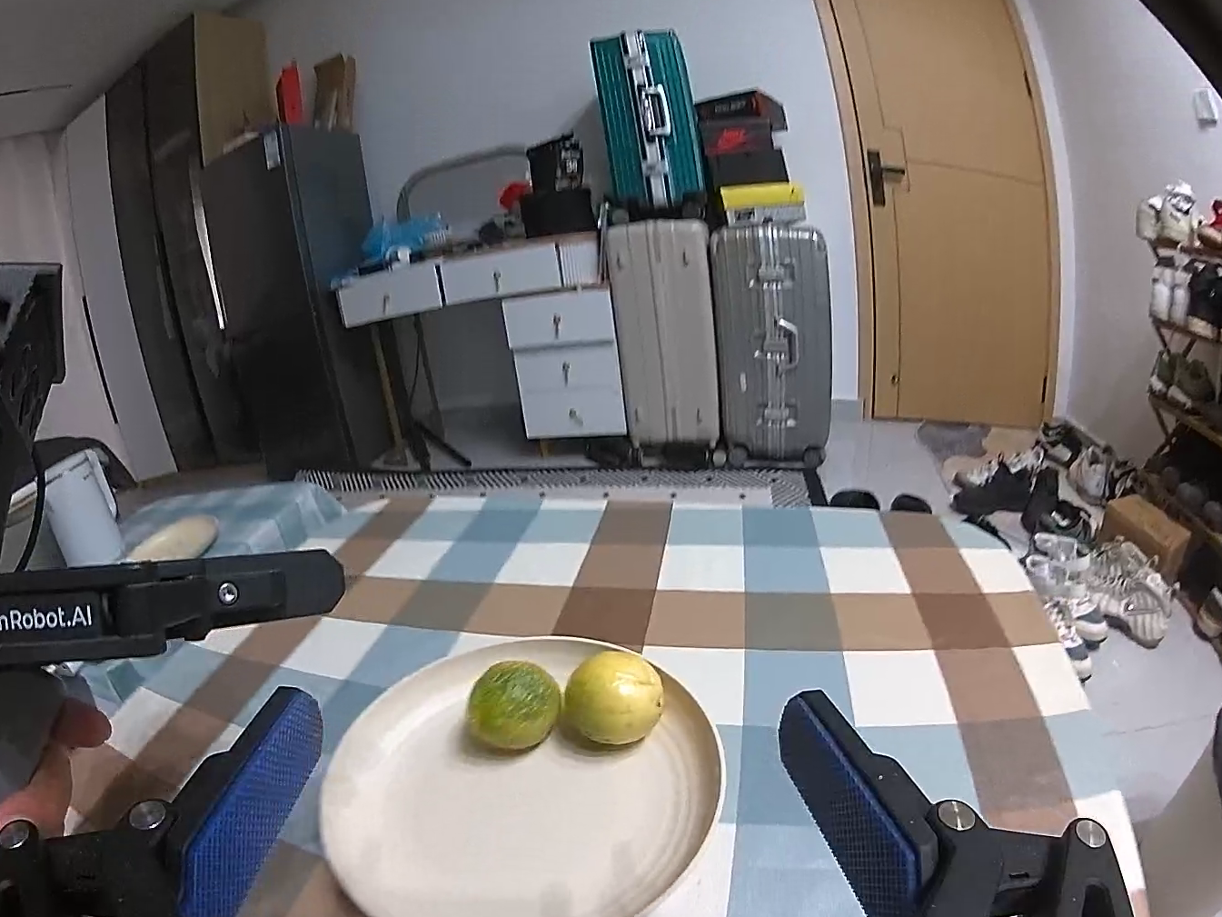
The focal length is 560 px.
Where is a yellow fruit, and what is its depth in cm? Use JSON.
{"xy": [613, 694], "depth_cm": 26.1}
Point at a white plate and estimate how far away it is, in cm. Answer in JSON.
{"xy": [471, 851], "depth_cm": 23.5}
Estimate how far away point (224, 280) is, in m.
1.81
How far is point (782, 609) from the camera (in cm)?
36.3
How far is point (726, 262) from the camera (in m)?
1.39
